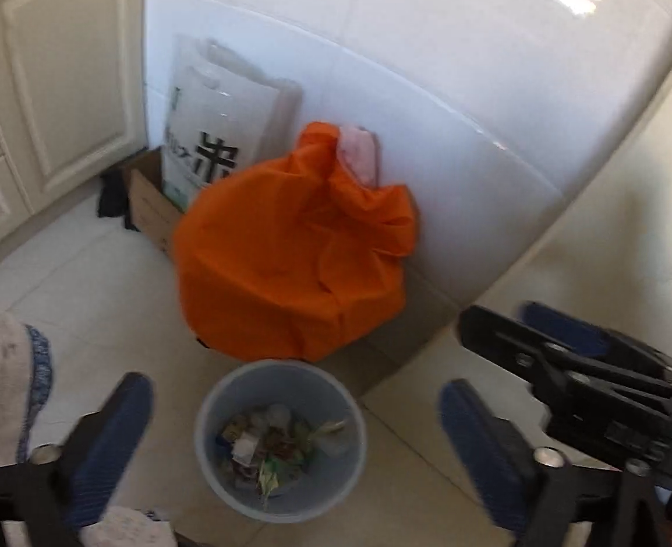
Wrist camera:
(1) Am I right that the cardboard box @ (151, 206) is closer to the camera than the big orange cloth bag @ (299, 244), or not? Return a boolean.
Solution: false
(2) Compute the norm of the vector from the big orange cloth bag @ (299, 244) to the round pale-blue plastic wastebasket @ (282, 439).
Solution: 386 millimeters
(3) Depth of the white tiled wall @ (381, 45) from the viewer?
Solution: 430 millimeters
(4) Estimate the camera's range to the cream floor tiles @ (101, 279).
Solution: 780 millimeters
